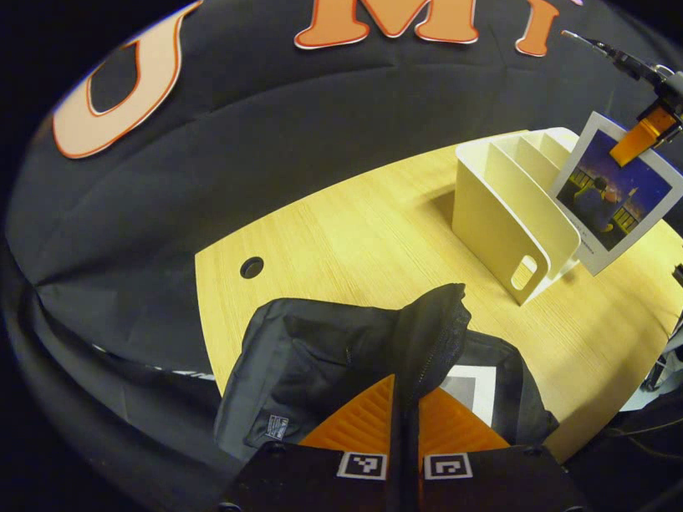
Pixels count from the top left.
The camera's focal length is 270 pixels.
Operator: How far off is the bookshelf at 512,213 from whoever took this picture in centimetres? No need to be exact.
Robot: 32 cm from the camera.
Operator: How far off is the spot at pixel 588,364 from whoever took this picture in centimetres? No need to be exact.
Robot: 27 cm from the camera.
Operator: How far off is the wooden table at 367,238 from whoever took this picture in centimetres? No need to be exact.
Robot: 56 cm from the camera.
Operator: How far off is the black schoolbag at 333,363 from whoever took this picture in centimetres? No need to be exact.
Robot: 35 cm from the camera.
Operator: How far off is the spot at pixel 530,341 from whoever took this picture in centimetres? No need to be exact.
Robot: 34 cm from the camera.
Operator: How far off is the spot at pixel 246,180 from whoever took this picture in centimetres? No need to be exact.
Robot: 56 cm from the camera.
